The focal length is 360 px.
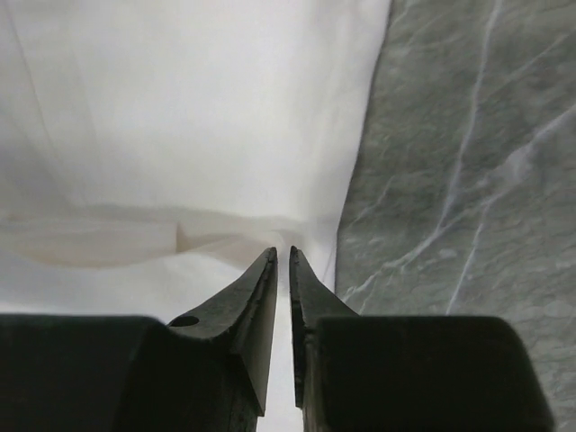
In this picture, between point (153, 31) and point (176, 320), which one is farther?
point (153, 31)

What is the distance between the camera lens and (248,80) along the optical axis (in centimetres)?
17.3

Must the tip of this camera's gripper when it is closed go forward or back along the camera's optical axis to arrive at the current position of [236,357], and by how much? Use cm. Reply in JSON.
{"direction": "back", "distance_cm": 8.4}

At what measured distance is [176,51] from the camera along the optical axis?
17.3 centimetres

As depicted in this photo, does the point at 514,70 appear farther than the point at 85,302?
No

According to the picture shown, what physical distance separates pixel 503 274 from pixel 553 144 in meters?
0.070

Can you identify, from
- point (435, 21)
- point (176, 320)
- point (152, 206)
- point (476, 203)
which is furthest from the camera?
point (152, 206)

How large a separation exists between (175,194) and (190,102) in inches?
1.98

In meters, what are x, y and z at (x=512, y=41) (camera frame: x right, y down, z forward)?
(0.097, -0.077, 0.155)

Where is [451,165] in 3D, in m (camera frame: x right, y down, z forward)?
(0.077, -0.024, 0.174)

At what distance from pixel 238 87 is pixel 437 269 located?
141 mm

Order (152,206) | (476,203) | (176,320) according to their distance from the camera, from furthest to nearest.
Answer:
(152,206) → (476,203) → (176,320)

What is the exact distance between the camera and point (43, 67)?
0.599 feet

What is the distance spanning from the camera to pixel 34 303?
222 mm

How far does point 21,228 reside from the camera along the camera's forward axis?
20.5 centimetres

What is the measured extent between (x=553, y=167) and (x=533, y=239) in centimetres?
3.7

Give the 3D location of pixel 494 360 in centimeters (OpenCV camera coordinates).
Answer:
(1.8, 1.3, 3.1)

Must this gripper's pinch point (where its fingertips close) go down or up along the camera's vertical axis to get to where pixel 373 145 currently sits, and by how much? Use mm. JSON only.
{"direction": "up", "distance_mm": 53}

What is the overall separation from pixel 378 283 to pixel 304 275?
0.098 metres

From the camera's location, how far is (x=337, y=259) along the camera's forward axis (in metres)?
0.196

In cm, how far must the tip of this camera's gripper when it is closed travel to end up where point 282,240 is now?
4.3

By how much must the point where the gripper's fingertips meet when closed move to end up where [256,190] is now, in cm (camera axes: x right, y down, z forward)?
(-1.5, -3.1, 3.8)

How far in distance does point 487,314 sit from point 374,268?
2.69 inches

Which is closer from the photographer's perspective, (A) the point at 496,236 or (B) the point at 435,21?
(B) the point at 435,21

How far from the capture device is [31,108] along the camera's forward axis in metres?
0.190

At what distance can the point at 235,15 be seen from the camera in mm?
165

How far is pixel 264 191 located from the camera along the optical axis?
0.187 m
